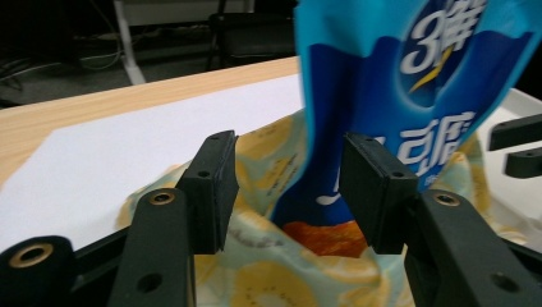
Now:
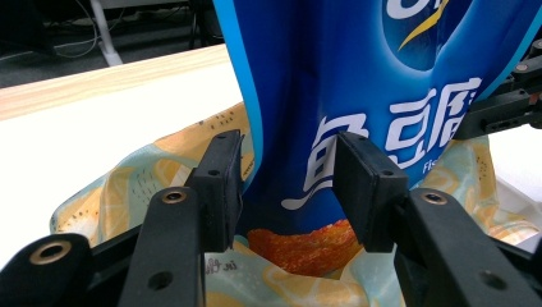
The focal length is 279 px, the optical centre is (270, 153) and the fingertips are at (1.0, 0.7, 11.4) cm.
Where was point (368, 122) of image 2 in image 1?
[386, 143]
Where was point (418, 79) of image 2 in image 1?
[422, 113]
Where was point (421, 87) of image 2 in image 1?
[424, 118]
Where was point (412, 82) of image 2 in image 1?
[417, 115]
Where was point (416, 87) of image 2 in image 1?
[420, 118]
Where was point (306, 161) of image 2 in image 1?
[337, 168]
